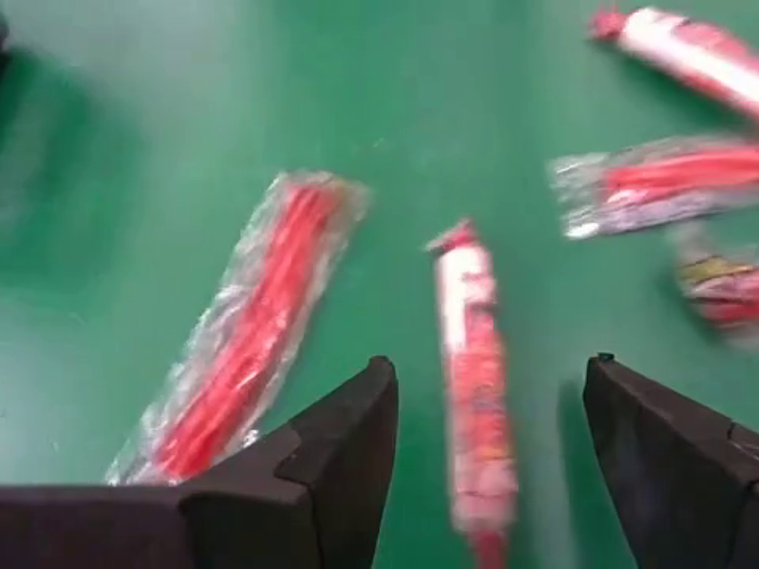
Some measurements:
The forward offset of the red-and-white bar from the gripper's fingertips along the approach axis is 0.7cm.
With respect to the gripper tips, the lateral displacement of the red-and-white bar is 0.4cm to the left.
